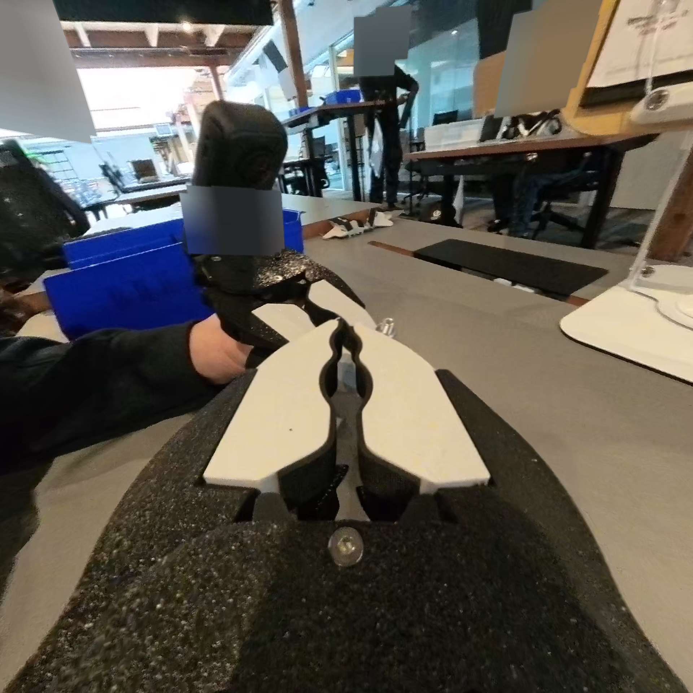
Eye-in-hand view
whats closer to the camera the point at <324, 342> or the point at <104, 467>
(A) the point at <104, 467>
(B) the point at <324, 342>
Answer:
B
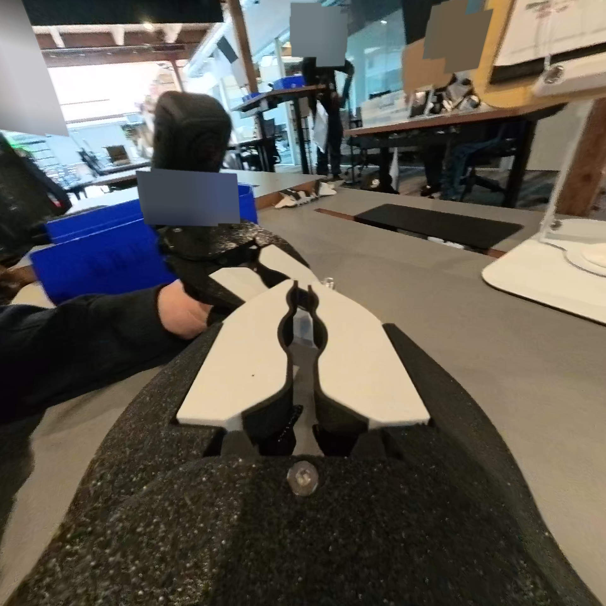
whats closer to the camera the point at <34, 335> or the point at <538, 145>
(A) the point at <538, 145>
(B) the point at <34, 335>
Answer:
B
